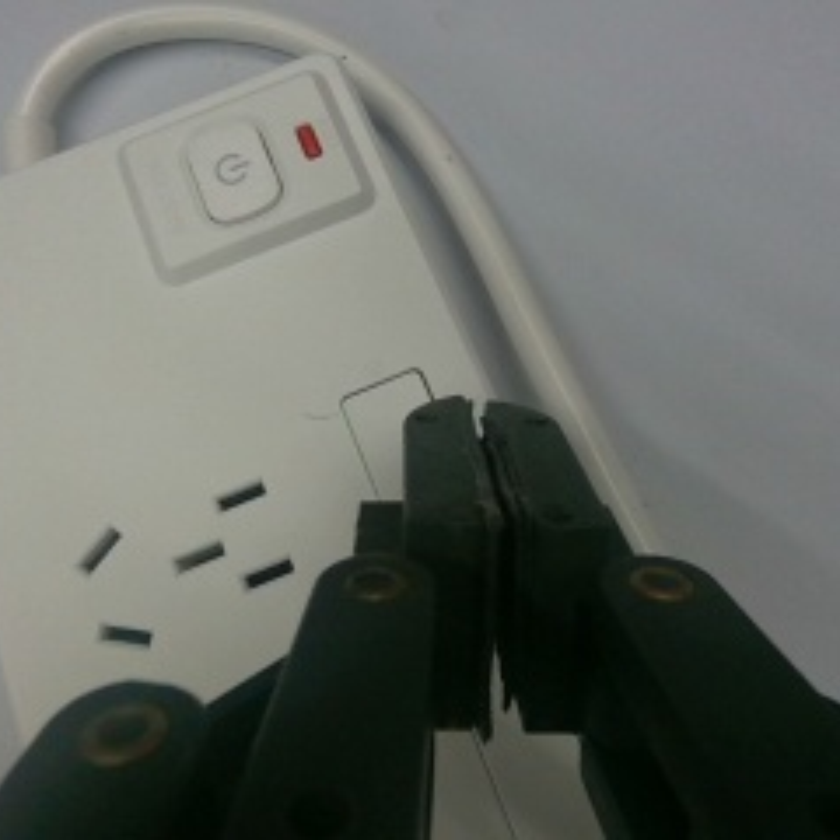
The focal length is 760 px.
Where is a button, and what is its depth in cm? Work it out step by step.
Location: (232, 166)
Opposite edges: (200, 185), (269, 158)
Size in the image = sqrt((269 - 200)^2 + (185 - 158)^2) = 74 px
True size ≈ 1.2 cm
Depth = focal length * true size / size in the image = 760 * 1.2 / 74 = 12.3 cm
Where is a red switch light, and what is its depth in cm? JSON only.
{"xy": [309, 141], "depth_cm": 12.8}
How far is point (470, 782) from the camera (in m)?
0.101
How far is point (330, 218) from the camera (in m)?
0.126
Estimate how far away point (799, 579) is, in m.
0.132
